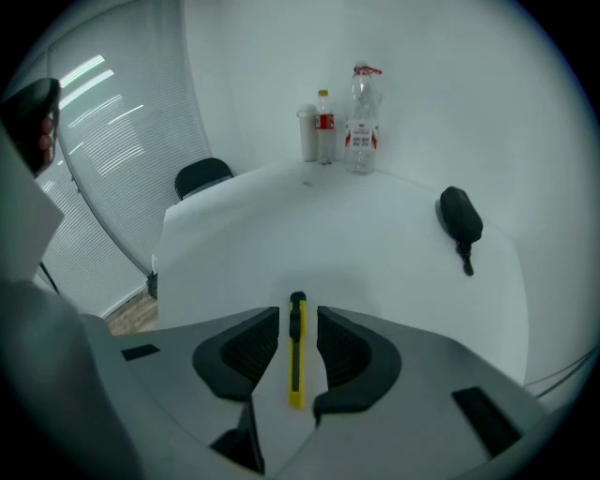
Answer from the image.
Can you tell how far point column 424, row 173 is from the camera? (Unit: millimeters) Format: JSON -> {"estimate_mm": 277}
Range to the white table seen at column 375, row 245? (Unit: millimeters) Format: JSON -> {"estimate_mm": 197}
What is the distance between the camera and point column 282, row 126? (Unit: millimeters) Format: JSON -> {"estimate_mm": 558}
